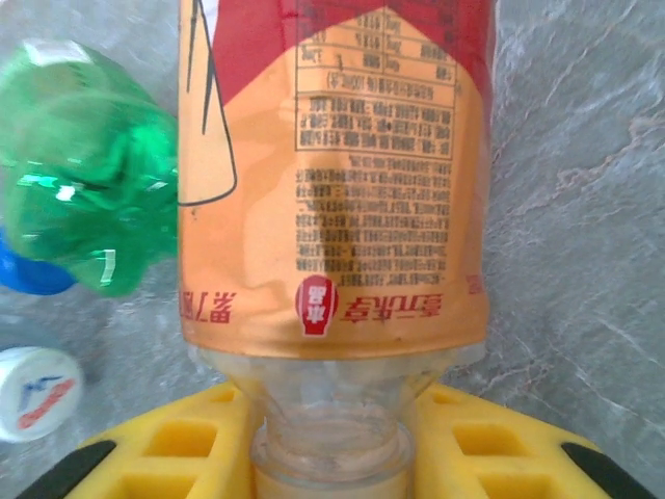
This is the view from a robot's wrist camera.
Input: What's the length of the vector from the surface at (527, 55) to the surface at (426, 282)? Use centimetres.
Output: About 10.9 cm
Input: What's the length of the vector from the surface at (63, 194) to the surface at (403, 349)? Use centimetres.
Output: About 9.8 cm
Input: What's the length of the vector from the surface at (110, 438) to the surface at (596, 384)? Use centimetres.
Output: About 11.2 cm
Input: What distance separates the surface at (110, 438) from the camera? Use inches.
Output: About 2.6 in
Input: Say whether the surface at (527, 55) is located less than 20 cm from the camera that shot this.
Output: Yes
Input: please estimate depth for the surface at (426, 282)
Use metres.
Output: About 0.062 m
